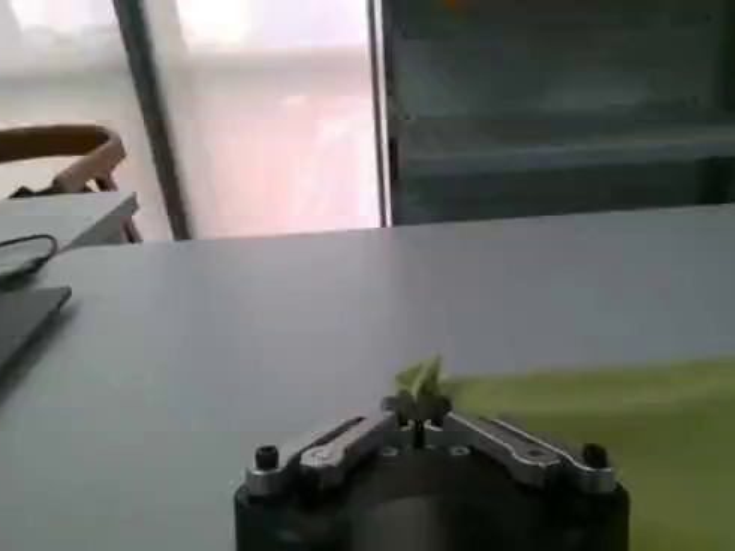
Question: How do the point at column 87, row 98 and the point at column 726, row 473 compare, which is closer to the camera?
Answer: point at column 726, row 473

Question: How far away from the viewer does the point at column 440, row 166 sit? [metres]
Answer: 1.00

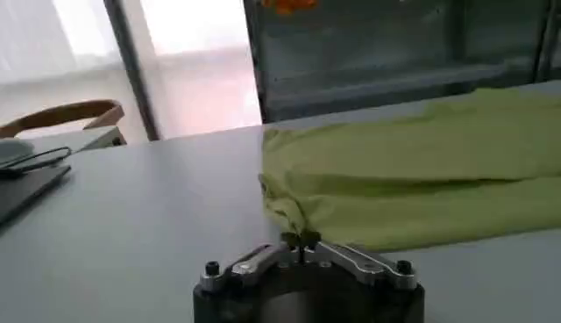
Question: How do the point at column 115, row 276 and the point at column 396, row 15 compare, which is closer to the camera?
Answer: point at column 115, row 276

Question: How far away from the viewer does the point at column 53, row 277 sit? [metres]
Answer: 0.22

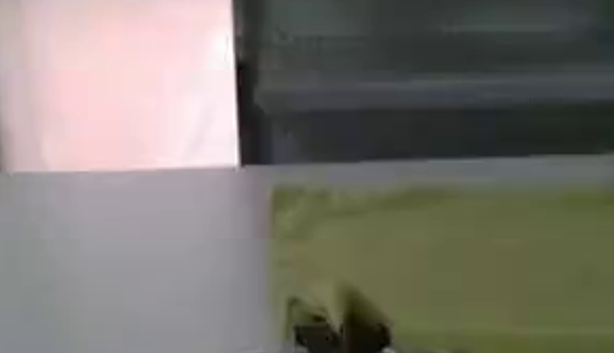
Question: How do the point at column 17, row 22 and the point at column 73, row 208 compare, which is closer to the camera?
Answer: point at column 73, row 208

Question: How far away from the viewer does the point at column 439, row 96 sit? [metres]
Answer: 1.12

